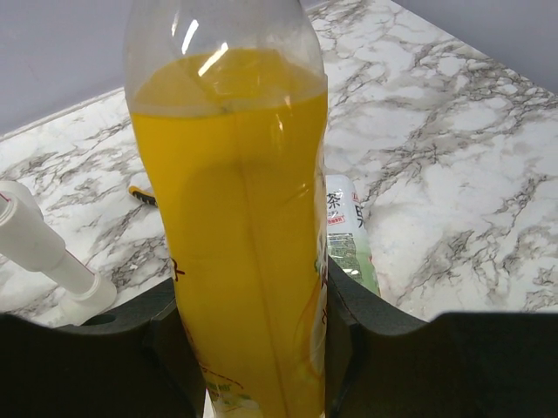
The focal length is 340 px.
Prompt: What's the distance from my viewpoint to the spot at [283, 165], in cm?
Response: 6.6cm.

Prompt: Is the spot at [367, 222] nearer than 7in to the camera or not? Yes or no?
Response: No.

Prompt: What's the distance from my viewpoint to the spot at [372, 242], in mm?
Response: 398mm.

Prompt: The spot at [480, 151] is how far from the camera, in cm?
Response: 46.5cm.

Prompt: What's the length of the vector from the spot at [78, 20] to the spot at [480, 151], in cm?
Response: 59.4cm.

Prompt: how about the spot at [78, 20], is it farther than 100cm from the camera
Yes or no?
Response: No.

